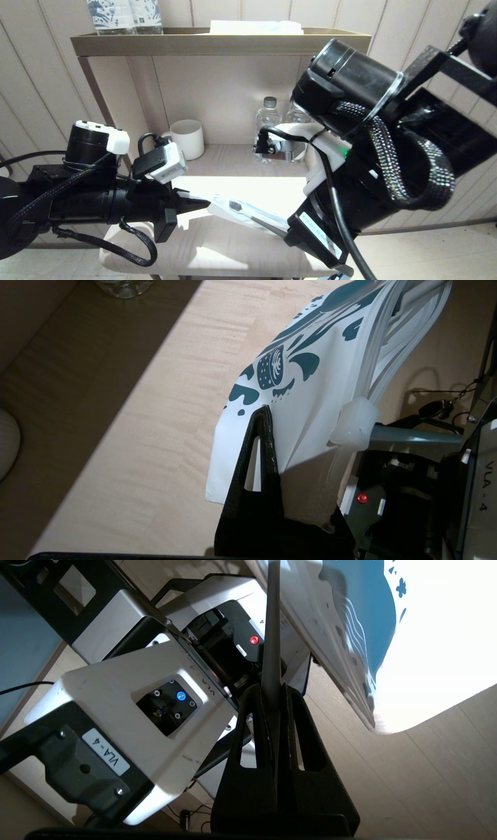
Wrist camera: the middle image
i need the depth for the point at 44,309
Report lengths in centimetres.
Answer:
28.1 cm
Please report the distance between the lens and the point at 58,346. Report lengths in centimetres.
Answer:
27.2 cm
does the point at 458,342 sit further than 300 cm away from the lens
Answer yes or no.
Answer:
no
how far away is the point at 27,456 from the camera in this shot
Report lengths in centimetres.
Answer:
22.9 cm
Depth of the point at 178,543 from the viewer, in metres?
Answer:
0.187 m
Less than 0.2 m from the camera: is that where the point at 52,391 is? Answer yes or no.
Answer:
no
